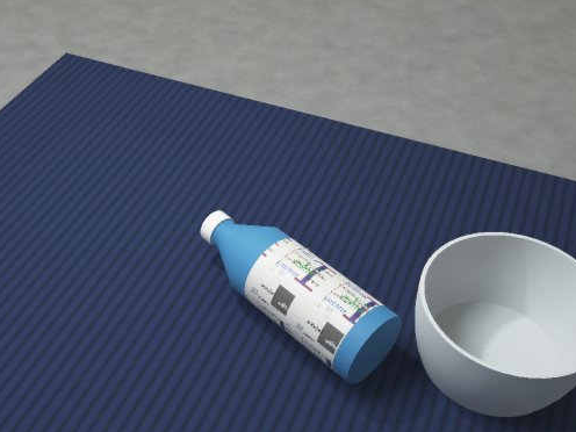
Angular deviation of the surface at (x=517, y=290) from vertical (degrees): 15
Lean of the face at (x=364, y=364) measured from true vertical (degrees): 0
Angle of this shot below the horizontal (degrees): 44
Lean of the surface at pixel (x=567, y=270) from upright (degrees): 2
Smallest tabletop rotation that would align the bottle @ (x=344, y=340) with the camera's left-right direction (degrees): 45
